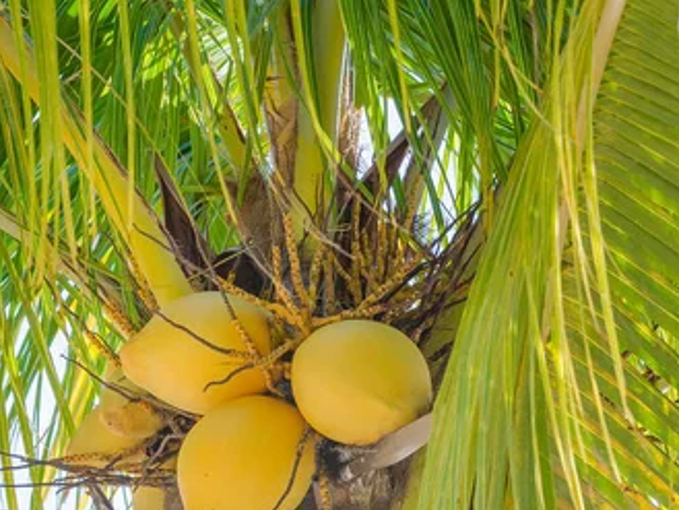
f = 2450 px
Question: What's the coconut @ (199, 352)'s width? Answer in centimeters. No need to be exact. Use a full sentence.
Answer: The width across the coconut @ (199, 352) works out to 16 cm.

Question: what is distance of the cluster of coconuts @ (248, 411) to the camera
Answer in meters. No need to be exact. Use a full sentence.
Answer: Measured from the camera, the cluster of coconuts @ (248, 411) is 3.38 m away.

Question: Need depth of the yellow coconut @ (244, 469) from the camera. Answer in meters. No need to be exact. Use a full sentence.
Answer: The yellow coconut @ (244, 469) lies at roughly 3.35 m from the camera.

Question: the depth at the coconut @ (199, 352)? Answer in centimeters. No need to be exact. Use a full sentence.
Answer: The depth of the coconut @ (199, 352) is 342 cm.

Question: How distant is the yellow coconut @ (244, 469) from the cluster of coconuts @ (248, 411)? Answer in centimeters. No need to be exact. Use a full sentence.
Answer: As the crow flies, the cluster of coconuts @ (248, 411) to the yellow coconut @ (244, 469) is 8 cm.

